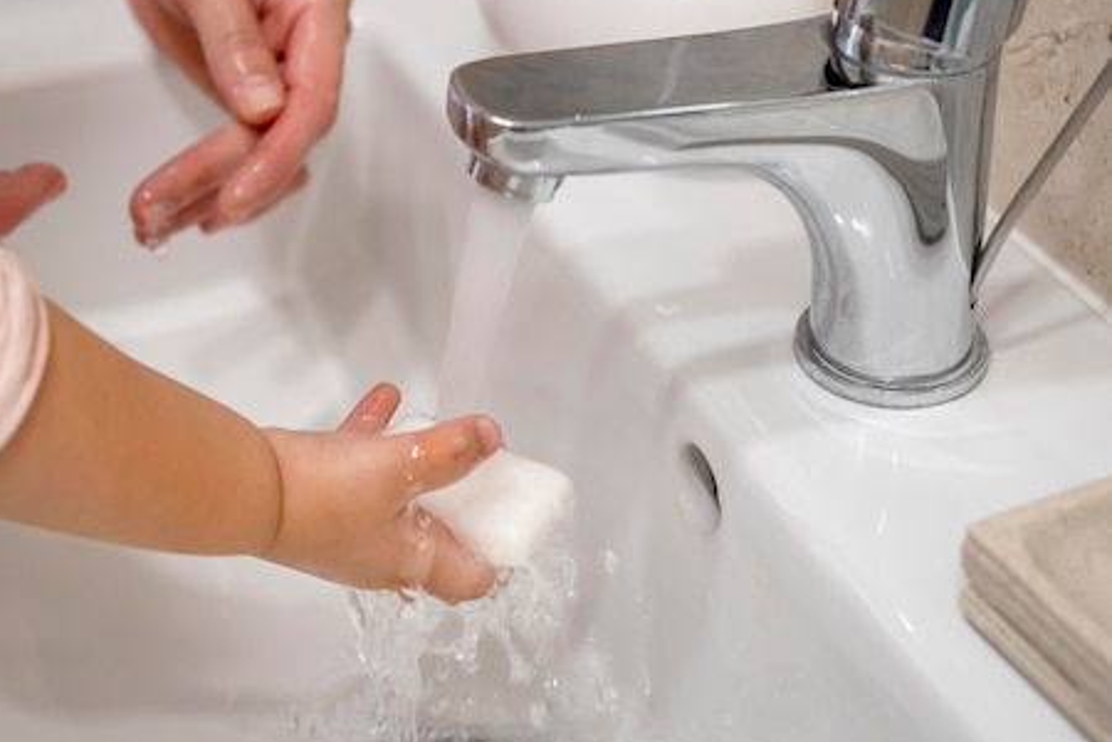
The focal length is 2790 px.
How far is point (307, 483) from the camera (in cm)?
89.6
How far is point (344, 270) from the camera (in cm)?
121.9
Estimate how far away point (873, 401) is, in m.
0.939
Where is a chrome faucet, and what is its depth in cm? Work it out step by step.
Location: (809, 115)
Edges: (468, 65), (987, 189)
Span in pixels = √((987 - 468)² + (189 - 65)²) = 534 px
Real span ≈ 16.9 cm
Distance = focal length · real span / span in pixels = 2790 · 16.9 / 534 = 88.3 cm
